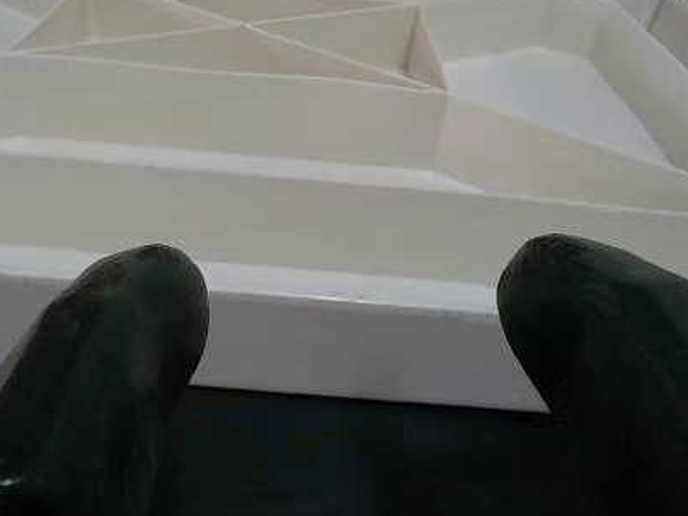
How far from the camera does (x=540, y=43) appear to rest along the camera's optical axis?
1.160ft

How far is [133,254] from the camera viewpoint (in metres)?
0.089

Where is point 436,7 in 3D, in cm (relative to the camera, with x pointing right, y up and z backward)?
(3.9, 10.6, -29.5)

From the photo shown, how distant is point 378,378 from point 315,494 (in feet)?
0.099

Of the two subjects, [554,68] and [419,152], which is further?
[554,68]

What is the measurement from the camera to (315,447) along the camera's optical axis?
0.166 metres

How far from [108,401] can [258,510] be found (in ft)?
0.329

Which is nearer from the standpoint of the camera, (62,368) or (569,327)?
(62,368)

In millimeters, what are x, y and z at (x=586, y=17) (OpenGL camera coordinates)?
(118, 118, -345)

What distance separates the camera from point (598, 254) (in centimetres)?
8.6

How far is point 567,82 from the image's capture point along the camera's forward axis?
321 millimetres

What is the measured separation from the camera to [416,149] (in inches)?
9.12

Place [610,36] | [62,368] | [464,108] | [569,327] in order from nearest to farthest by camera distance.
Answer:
[62,368] → [569,327] → [464,108] → [610,36]

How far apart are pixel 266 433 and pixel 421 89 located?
11.8 cm

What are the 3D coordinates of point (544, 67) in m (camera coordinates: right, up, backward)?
(0.094, 0.091, -0.335)

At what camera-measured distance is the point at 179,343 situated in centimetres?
8.8

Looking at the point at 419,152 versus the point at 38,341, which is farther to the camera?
the point at 419,152

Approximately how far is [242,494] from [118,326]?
9.7cm

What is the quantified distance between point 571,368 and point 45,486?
0.059m

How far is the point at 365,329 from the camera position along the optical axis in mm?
155

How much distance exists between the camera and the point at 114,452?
63 millimetres

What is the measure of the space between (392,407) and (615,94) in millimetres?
209

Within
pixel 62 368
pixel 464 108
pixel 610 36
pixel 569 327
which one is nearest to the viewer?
pixel 62 368
